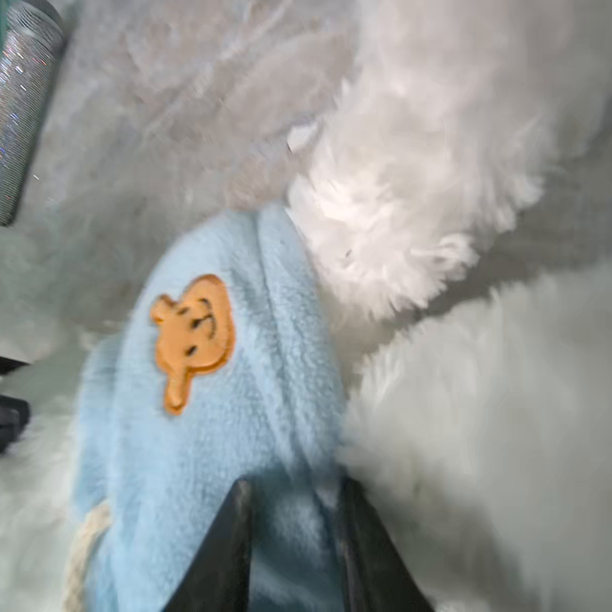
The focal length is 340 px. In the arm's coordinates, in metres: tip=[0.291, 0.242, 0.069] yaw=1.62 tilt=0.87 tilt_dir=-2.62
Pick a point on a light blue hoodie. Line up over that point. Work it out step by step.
Light blue hoodie: at (214, 424)
Going straight down, the gripper lands at: (290, 497)
Gap right in the image: about -0.019 m
Gap up in the image: about 0.018 m
Image right, in the arm's axes = (cos(yaw), sin(yaw)) = (cos(1.62), sin(1.62)) = (-0.049, 0.999)
Image up, in the arm's axes = (-sin(yaw), cos(yaw)) = (-0.999, -0.049)
Move = gap right * image right + gap up * image up = -0.019 * (-0.049, 0.999) + 0.018 * (-0.999, -0.049) = (-0.017, -0.020) m
Target = tip + move = (0.291, 0.242) + (-0.017, -0.020) = (0.274, 0.222) m
Distance to move = sqrt((-0.017)^2 + (-0.020)^2) = 0.026 m
Lined up already (within 0.02 m)? 0.026 >= 0.02, so no
